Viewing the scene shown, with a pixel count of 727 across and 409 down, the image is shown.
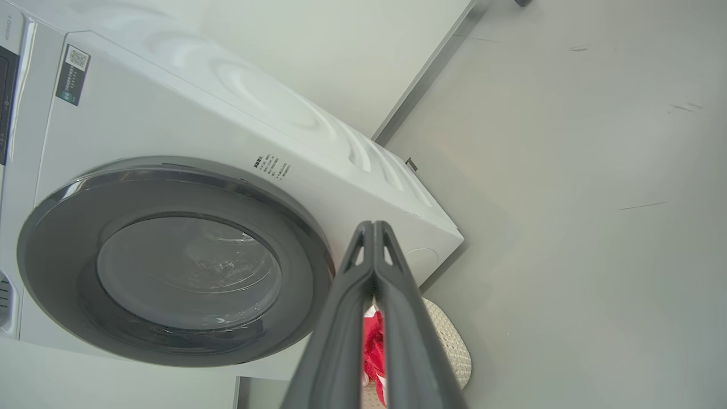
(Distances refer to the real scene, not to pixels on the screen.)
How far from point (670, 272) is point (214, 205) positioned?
630 mm

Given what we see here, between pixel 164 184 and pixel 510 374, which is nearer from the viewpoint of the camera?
pixel 164 184

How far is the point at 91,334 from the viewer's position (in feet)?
1.526

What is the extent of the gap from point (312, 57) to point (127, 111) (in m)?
0.679

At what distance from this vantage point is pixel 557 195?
52.8cm

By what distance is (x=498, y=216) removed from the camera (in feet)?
2.045

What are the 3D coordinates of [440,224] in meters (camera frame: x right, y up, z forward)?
(0.157, 0.006, 0.562)

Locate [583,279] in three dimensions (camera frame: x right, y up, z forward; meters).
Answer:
(0.350, -0.084, 0.429)

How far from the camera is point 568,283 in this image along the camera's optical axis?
445 mm

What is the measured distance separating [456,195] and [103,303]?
80.1 centimetres

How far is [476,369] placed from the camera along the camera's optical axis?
1.673 ft

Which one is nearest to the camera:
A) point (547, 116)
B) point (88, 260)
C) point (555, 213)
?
point (88, 260)

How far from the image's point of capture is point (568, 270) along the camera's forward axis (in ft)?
1.491

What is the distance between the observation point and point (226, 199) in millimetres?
389

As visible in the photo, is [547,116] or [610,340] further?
[547,116]

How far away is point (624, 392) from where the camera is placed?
13.04 inches

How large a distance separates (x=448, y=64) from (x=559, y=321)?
88.7cm

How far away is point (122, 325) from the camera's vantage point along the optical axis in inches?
19.41

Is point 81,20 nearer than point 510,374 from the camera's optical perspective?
Yes

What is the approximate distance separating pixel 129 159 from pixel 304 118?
320 millimetres

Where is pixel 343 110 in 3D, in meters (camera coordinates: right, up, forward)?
(-0.068, 0.414, 0.978)

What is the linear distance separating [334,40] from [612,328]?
974 millimetres

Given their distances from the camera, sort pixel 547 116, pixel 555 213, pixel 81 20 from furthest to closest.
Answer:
pixel 547 116 > pixel 555 213 > pixel 81 20
